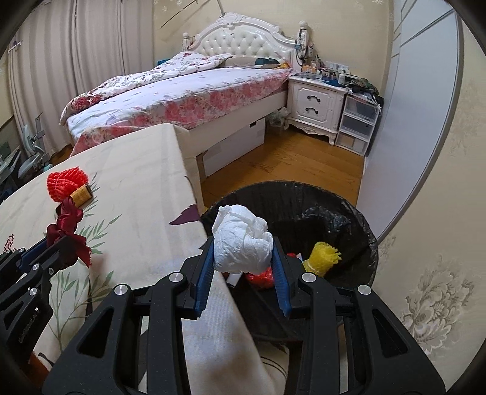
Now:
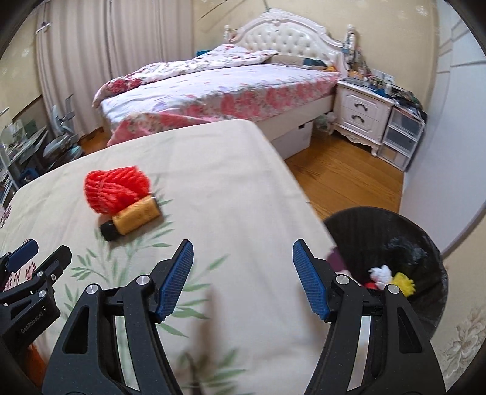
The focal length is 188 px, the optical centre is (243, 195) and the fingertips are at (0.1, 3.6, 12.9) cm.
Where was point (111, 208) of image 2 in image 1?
[62, 195]
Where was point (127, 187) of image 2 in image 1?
[71, 181]
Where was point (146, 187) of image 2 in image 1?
[84, 180]
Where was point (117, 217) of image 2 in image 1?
[65, 200]
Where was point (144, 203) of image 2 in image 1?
[80, 189]
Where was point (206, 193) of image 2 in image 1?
[121, 179]
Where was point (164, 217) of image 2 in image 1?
[93, 198]
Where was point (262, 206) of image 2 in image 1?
[152, 182]
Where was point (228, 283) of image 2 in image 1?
[117, 231]
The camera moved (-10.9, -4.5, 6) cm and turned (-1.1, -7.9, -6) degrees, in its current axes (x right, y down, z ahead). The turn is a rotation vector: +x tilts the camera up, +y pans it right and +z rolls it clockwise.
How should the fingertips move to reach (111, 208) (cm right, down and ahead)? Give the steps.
In image 1: (62, 195)
Lens distortion: too large to triangulate
Depth ≈ 15.5 cm
Right of the camera ≈ -13.3 cm
Down from the camera ≈ 1.2 cm
From the fingertips = (right, down, depth) − fingertips = (-13.3, 1.2, 15.5) − (0.1, 3.6, 12.9) = (-13.4, -2.4, 2.6) cm
Would closing now pinch that exact spot? no
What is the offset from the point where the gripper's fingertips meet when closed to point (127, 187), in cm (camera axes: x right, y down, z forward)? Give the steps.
In image 1: (71, 181)
Lens distortion: too large to triangulate
Depth ≈ 17.1 cm
Right of the camera ≈ -12.4 cm
Down from the camera ≈ -0.9 cm
From the fingertips = (right, down, depth) − fingertips = (-12.4, -0.9, 17.1) − (0.1, 3.6, 12.9) = (-12.5, -4.5, 4.2) cm
Would closing now pinch that exact spot? no
